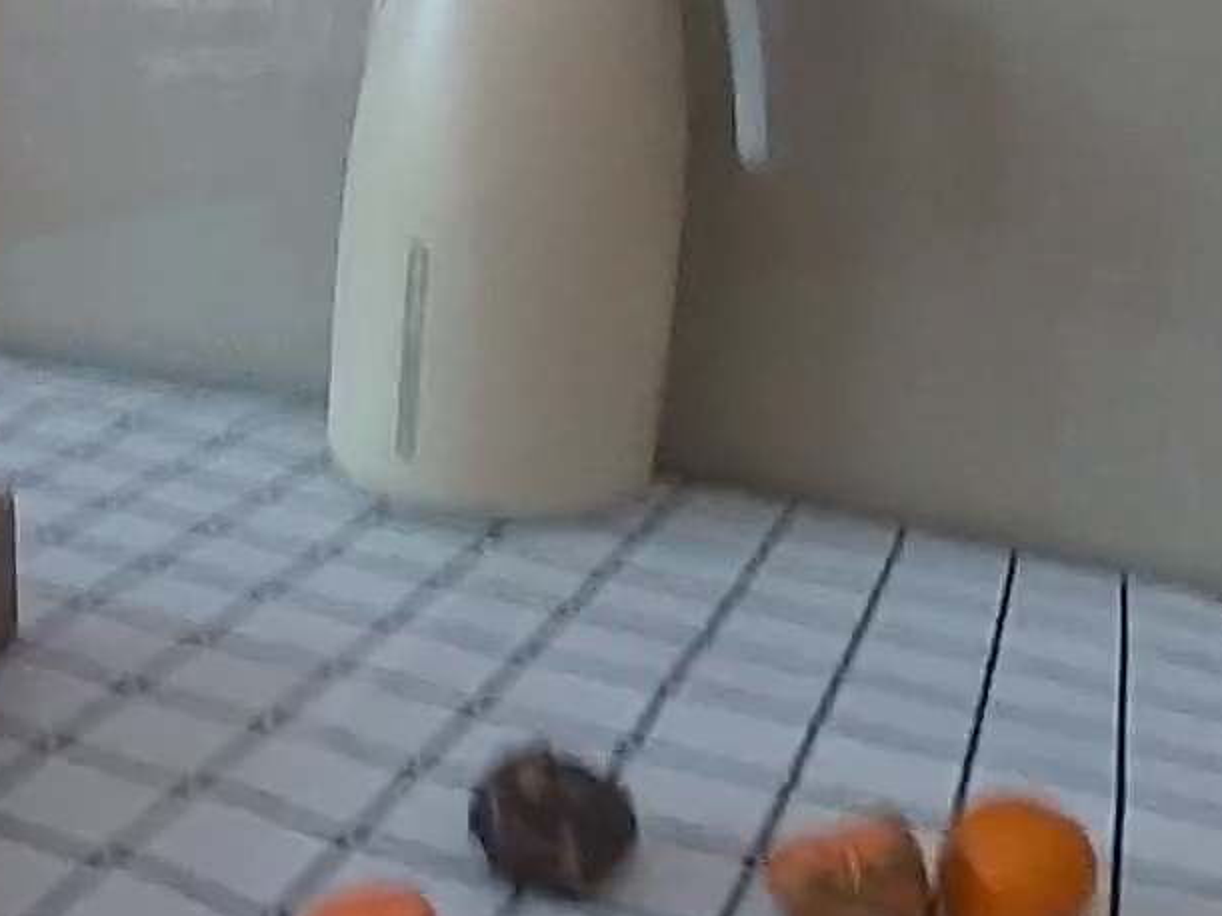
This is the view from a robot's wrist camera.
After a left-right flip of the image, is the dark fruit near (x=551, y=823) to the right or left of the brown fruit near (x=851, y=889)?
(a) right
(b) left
(a) right
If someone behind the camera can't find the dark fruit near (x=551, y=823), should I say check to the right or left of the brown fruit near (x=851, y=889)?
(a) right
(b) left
(b) left
